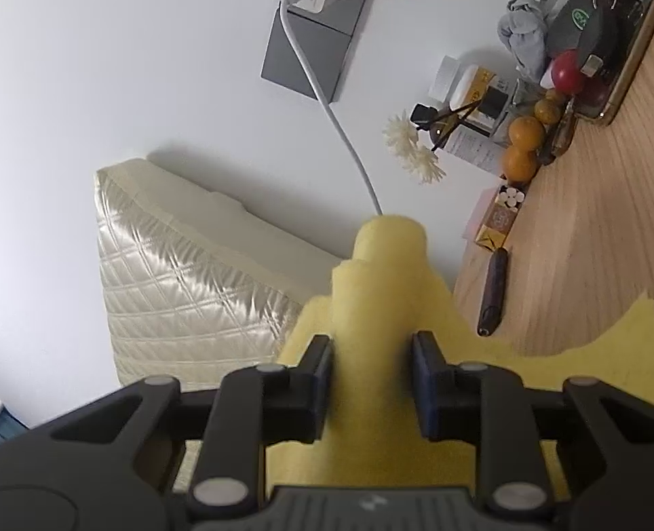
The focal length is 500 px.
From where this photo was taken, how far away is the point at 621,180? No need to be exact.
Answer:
20 cm.
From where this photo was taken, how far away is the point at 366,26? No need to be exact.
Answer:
46 cm.
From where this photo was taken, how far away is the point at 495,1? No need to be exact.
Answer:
40 cm.
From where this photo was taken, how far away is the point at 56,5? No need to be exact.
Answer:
57 cm.
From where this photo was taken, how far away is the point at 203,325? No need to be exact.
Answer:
66 cm.
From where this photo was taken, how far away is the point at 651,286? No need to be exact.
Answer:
14 cm.
